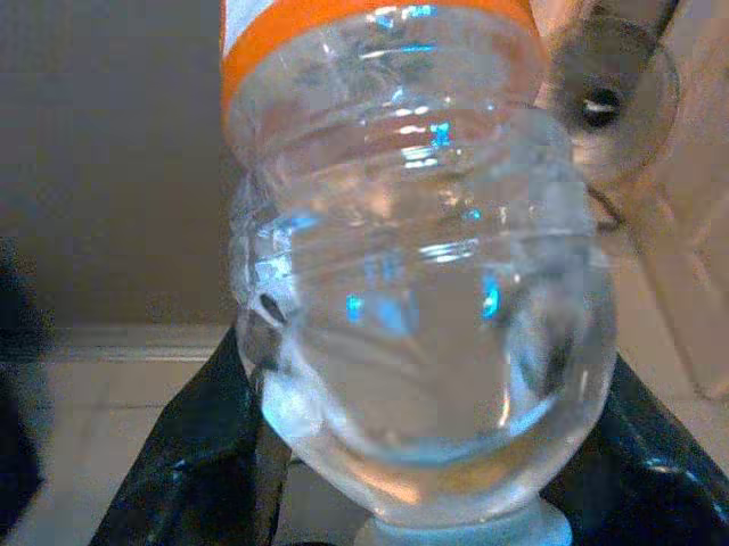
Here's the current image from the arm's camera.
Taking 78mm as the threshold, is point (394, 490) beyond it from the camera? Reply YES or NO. NO
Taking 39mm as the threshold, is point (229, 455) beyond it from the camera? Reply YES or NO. YES
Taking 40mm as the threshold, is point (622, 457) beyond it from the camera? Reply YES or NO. YES
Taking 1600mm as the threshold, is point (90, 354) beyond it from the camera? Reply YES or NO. NO
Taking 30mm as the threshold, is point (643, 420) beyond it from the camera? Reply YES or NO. YES
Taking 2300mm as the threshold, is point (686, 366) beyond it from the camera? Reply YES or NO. NO
